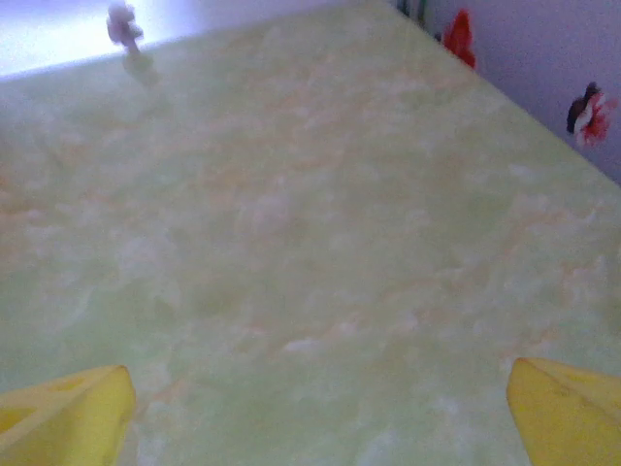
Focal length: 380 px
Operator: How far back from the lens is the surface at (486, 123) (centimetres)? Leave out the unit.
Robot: 27.0
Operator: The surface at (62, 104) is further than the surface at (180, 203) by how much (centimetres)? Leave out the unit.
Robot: 8.9
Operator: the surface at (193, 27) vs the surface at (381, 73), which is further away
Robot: surface at (193, 27)
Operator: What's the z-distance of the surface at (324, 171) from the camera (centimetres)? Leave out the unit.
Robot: 25.0
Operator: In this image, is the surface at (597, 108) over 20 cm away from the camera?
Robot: Yes
